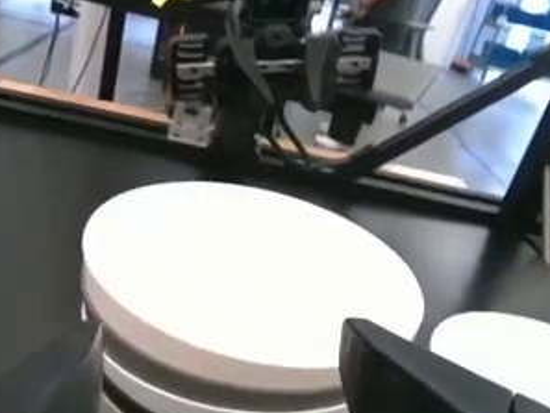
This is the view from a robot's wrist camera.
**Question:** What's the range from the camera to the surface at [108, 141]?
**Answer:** roughly 0.722 meters

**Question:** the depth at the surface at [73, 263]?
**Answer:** roughly 0.453 meters

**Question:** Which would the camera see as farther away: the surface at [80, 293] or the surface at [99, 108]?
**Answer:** the surface at [99, 108]

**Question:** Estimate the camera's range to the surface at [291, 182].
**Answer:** roughly 0.751 meters

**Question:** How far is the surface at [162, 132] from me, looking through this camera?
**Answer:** roughly 0.769 meters

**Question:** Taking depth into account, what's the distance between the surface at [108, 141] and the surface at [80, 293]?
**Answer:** roughly 0.339 meters

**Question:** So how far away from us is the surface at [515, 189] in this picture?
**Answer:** roughly 0.794 meters

